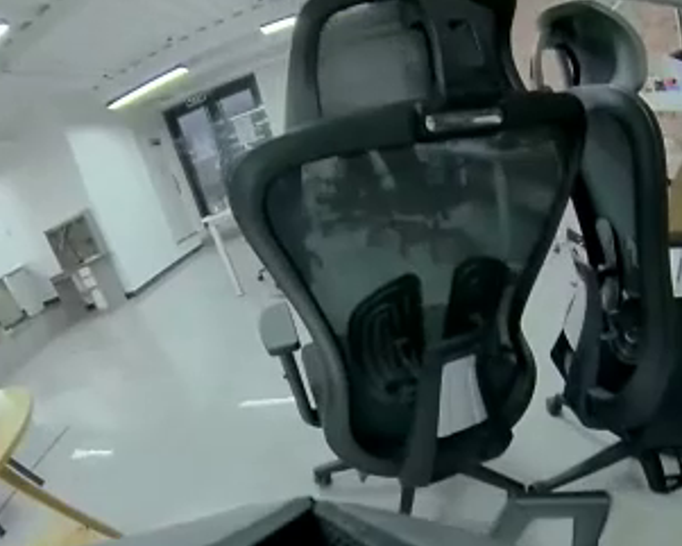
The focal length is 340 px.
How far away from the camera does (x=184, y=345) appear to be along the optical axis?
2443 mm

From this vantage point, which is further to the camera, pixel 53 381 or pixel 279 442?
pixel 53 381

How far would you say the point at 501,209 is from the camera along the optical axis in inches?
19.99

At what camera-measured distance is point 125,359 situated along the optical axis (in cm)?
247.8

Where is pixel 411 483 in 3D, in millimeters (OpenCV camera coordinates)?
(148, 418, 600)

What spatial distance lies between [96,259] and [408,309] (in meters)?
4.642

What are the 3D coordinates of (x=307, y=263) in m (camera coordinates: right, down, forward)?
(-0.044, -0.012, 0.448)

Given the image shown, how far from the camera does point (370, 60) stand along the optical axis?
0.362 m

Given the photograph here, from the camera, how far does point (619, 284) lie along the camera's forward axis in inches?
25.00

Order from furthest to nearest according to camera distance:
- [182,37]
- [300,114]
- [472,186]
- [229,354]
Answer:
[182,37] > [229,354] > [472,186] > [300,114]

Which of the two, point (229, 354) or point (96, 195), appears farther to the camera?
point (96, 195)

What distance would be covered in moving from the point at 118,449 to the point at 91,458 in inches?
7.28

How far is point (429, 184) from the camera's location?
0.437 meters

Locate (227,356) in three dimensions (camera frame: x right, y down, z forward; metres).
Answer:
(-0.745, 0.536, 2.120)

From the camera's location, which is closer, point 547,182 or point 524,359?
point 547,182

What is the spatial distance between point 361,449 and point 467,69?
62.0 centimetres

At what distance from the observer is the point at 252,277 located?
139.25 inches

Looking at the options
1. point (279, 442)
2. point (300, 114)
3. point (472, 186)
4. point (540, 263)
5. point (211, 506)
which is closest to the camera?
point (300, 114)

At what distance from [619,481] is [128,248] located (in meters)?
5.179

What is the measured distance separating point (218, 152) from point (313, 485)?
5.120 m

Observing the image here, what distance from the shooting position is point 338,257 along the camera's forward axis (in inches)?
18.32

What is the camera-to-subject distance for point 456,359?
528mm

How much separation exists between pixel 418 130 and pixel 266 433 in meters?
1.394
